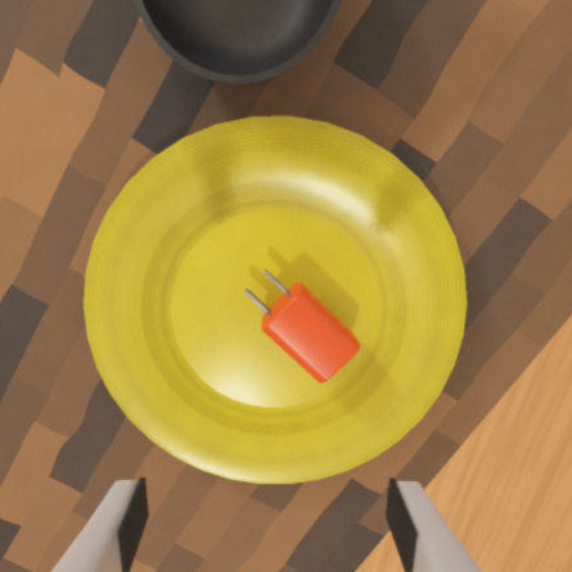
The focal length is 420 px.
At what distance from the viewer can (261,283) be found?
0.208 m

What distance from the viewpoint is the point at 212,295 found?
20.9 centimetres

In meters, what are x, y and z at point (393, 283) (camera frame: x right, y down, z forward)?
(0.051, -0.001, 0.206)

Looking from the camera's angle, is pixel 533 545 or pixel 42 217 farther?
pixel 533 545

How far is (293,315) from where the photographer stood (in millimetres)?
185

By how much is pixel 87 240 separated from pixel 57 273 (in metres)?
0.024

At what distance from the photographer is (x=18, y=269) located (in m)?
0.207

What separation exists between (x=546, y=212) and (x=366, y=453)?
0.480 feet

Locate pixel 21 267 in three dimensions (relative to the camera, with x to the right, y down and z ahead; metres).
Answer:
(-0.133, -0.009, 0.207)

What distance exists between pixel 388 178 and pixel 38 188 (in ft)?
0.538

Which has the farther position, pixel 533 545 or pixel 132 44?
pixel 533 545

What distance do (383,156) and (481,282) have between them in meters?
0.082

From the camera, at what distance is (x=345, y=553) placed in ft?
0.818

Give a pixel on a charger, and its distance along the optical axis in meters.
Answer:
(308,331), 0.187 meters

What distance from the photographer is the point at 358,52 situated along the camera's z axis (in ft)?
0.627

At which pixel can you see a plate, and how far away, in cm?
[206,328], 21.3 cm

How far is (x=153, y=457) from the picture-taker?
0.762ft

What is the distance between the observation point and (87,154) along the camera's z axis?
197 millimetres
